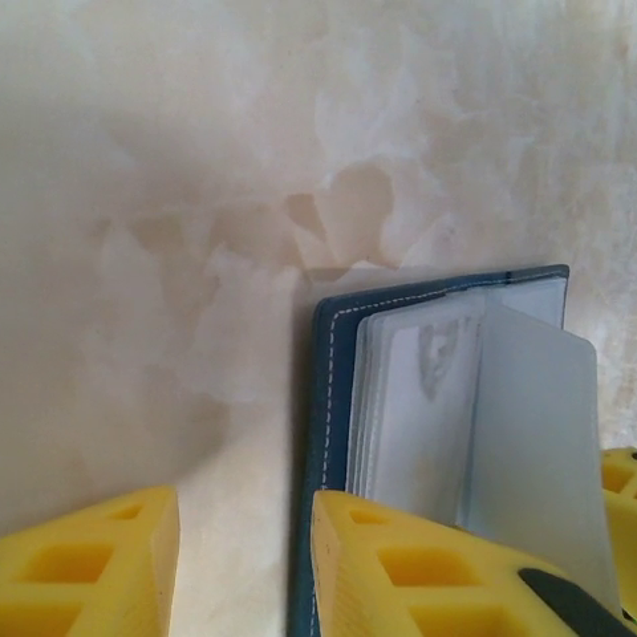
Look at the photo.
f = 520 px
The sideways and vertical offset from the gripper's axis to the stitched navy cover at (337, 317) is 2.0 cm to the right and 2.2 cm up.
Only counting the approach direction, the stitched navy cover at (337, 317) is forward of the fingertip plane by 3.6 cm.
